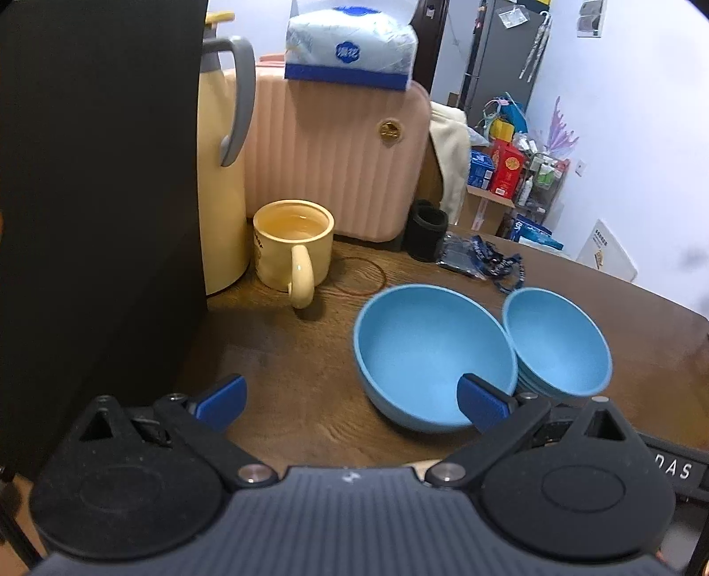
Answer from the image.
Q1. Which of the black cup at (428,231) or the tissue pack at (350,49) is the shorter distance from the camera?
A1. tissue pack

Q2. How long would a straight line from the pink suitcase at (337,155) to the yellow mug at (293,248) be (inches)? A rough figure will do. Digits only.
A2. 6

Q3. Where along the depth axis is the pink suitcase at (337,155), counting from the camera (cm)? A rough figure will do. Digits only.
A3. 40

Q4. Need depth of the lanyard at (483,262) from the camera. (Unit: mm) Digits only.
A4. 492

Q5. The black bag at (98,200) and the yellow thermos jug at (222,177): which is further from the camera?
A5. yellow thermos jug

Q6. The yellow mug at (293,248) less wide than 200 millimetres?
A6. yes

